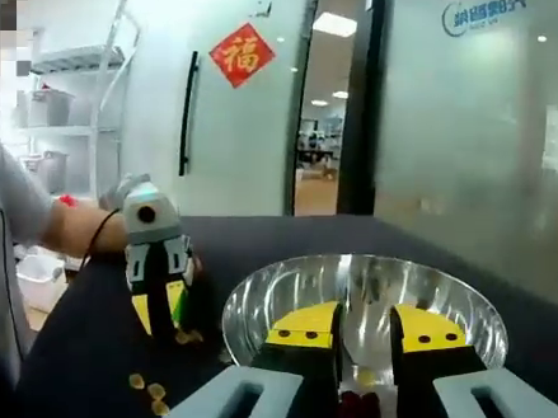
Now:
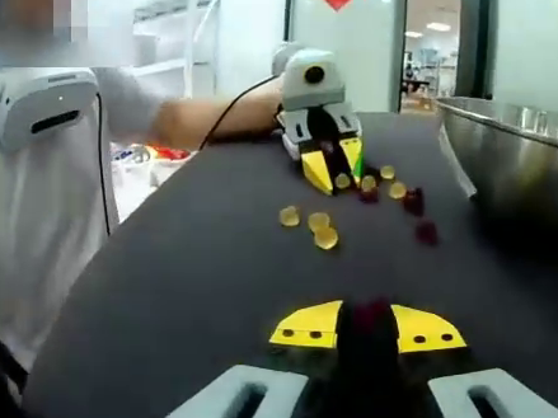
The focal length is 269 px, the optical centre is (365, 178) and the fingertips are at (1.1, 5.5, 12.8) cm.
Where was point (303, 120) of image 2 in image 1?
[142, 256]
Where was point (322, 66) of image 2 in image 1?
[152, 206]
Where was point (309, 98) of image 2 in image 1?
[148, 235]
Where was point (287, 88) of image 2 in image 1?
[128, 224]
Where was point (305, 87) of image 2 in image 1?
[142, 224]
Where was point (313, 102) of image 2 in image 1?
[152, 238]
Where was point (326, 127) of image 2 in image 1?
[159, 267]
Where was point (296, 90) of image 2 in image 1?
[135, 227]
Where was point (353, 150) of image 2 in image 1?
[175, 295]
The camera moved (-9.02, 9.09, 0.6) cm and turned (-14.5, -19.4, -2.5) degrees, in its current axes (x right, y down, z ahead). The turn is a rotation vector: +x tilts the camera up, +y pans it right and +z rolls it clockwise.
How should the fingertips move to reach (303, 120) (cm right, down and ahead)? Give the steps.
Same point in image 1: (142, 256)
Lens distortion: too large to triangulate
Estimated depth ≈ 29.9 cm
Right of the camera ≈ -7.2 cm
Down from the camera ≈ -6.7 cm
Offset = (right, down, depth) − fingertips = (-7.2, -6.7, 29.9) − (1.1, 5.5, 12.8) = (-8.3, -12.2, 17.1) cm
Between the fingers? no
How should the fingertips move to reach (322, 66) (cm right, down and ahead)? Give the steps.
Same point in image 1: (152, 206)
Lens distortion: too large to triangulate
Estimated depth ≈ 28.1 cm
Right of the camera ≈ -4.8 cm
Down from the camera ≈ -12.6 cm
Offset = (right, down, depth) − fingertips = (-4.8, -12.6, 28.1) − (1.1, 5.5, 12.8) = (-5.9, -18.1, 15.3) cm
Between the fingers? no
